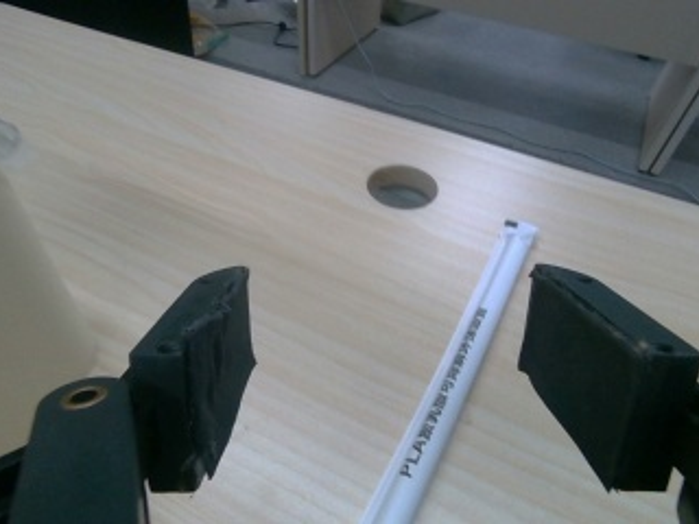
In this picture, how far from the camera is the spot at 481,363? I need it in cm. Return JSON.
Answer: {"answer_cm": 24.2}
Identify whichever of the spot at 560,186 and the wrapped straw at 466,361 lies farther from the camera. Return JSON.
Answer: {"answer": "spot at 560,186"}
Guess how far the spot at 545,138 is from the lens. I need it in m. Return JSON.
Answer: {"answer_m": 1.563}
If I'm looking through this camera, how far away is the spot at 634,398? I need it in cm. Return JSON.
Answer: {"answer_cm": 6.8}
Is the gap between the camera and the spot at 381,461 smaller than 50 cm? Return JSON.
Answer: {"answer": true}
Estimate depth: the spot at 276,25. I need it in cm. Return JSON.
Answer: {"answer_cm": 201.3}
